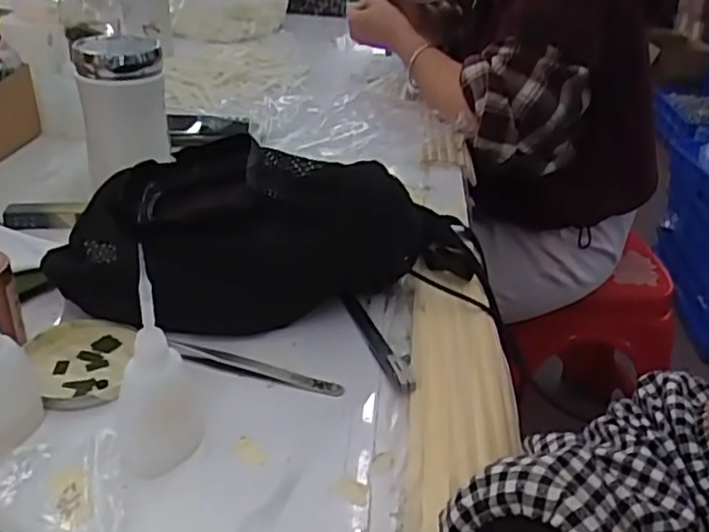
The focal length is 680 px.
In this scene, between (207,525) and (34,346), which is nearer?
(207,525)

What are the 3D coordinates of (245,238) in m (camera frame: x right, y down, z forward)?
(-0.069, -0.017, 0.432)

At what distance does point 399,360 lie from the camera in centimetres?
45.6

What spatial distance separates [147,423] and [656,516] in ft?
0.806

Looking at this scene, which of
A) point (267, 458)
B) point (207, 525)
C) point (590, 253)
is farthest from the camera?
point (590, 253)

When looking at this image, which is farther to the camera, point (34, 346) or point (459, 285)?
point (459, 285)

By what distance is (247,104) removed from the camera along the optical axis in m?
0.744

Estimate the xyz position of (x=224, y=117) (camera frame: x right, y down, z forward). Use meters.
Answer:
(-0.141, -0.162, 0.740)

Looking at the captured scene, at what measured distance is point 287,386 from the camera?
431mm

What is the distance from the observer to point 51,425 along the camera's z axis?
0.388 meters

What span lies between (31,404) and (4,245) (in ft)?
0.682

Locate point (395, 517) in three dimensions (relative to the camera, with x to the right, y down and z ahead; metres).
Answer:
(0.021, 0.129, 0.348)

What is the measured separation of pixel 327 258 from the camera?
45.7 centimetres

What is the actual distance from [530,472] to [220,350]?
23.1 cm

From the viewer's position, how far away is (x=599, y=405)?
1643 mm

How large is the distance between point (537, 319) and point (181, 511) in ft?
2.955

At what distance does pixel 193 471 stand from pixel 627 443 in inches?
9.08

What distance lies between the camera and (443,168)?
2.478ft

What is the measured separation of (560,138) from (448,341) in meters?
0.496

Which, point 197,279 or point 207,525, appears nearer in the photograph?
point 207,525

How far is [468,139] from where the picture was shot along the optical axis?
2.669ft

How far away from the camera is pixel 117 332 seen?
0.460 meters

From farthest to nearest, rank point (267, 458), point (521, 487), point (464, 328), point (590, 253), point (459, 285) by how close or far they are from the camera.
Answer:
point (590, 253) > point (459, 285) > point (464, 328) > point (267, 458) > point (521, 487)
